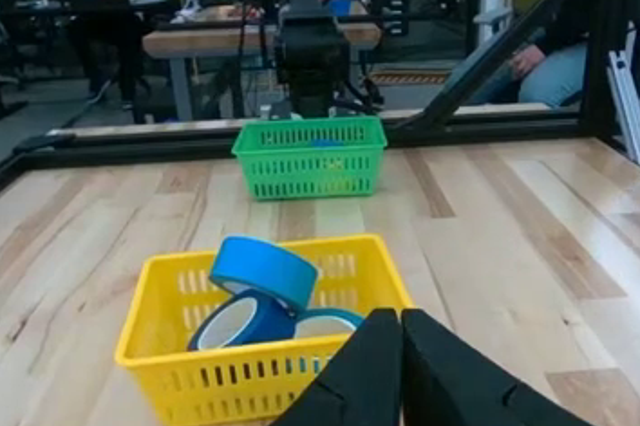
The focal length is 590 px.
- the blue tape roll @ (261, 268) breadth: 26mm.
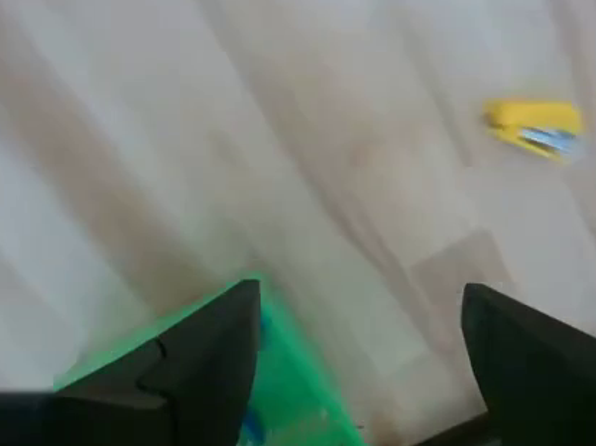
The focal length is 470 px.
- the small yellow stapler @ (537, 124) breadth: 22mm.
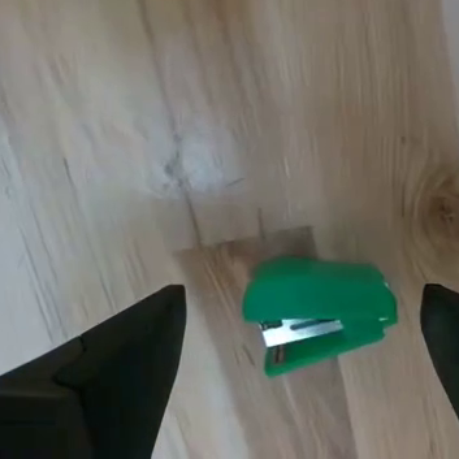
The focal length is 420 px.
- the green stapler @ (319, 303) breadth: 35mm.
